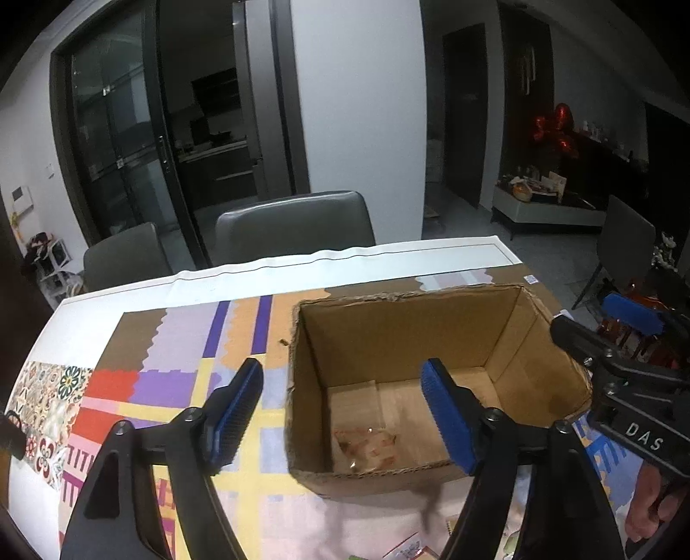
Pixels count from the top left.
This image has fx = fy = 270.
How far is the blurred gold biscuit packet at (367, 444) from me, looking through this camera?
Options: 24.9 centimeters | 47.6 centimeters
24.9 centimeters

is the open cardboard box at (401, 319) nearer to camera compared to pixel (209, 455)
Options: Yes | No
No

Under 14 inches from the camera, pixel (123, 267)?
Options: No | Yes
No

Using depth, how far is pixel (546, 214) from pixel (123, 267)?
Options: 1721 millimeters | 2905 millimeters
2905 millimeters

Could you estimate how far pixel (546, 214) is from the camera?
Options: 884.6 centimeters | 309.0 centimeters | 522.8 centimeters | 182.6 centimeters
182.6 centimeters

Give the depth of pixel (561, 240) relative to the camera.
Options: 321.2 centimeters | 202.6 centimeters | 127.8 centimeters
202.6 centimeters

